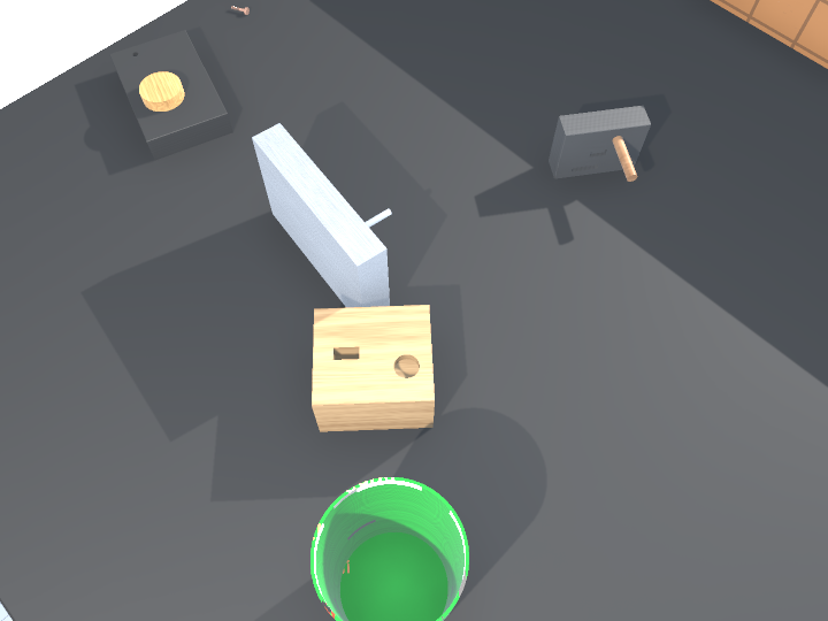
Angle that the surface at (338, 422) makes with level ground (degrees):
90
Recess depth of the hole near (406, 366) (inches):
0.3
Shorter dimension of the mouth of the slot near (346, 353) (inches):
0.4
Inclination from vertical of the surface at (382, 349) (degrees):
90
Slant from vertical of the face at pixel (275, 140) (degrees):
90
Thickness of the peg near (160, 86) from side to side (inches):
1.5
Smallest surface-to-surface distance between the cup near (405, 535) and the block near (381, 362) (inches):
2.8
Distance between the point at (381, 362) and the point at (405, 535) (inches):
4.8
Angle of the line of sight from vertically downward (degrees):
29
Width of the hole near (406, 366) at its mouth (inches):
0.7
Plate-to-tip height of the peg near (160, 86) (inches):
0.5
